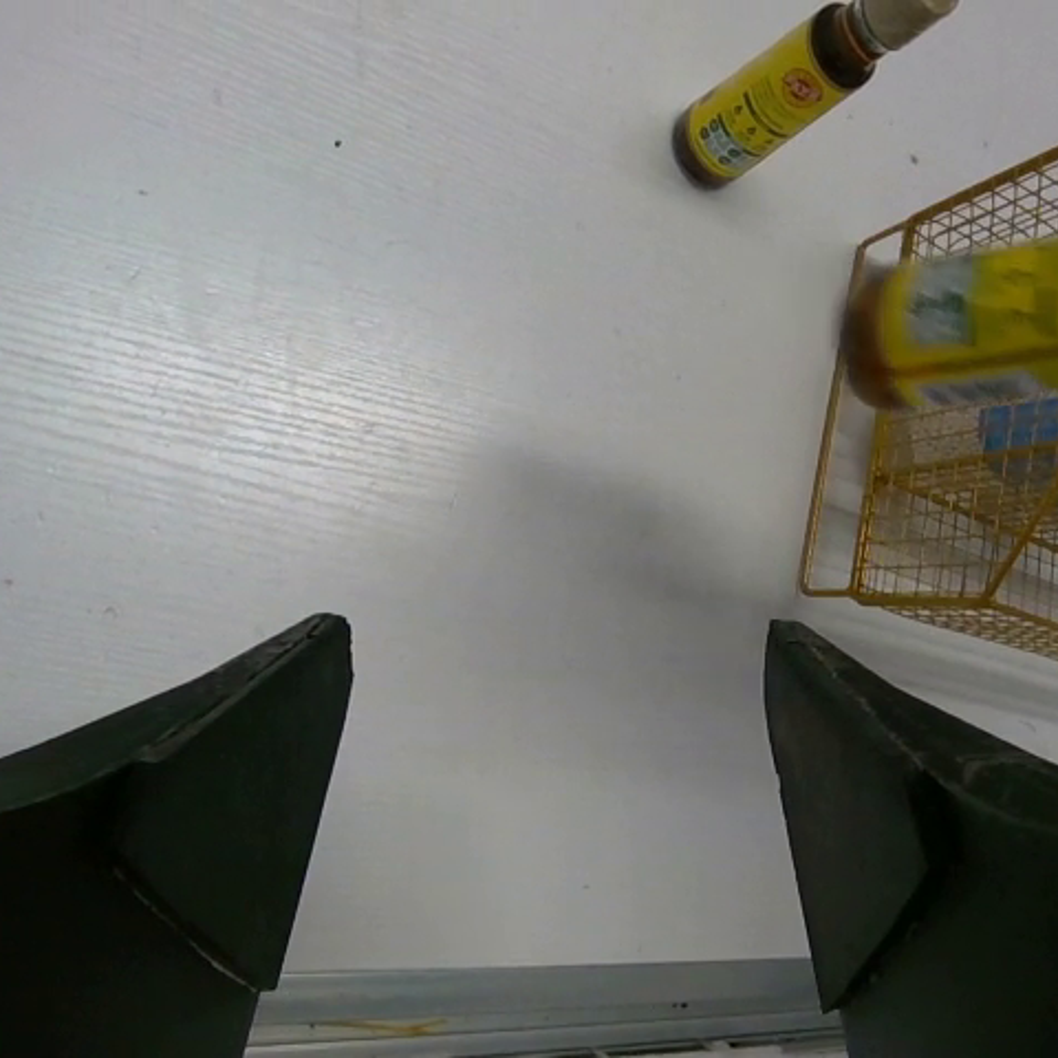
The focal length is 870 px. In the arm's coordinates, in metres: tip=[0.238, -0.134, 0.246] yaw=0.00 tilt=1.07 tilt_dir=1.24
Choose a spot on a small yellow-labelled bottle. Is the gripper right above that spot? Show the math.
Small yellow-labelled bottle: at (818, 65)
Spot straight below the gripper: (282, 625)
Error right in the picture: about 0.188 m
Error up in the picture: about 0.238 m
Picture right, in the arm's axes = (cos(yaw), sin(yaw)) = (cos(0.00), sin(0.00)) = (1.000, 0.000)
Picture up, in the arm's axes = (-sin(yaw), cos(yaw)) = (0.000, 1.000)
Move = error right * picture right + error up * picture up = 0.188 * (1.000, 0.000) + 0.238 * (0.000, 1.000) = (0.188, 0.238) m
New position = tip + move = (0.238, -0.134) + (0.188, 0.238) = (0.426, 0.104) m
Distance to move = sqrt(0.188^2 + 0.238^2) = 0.303 m
Lined up (within 0.02 m)? 0.303 >= 0.02, so no
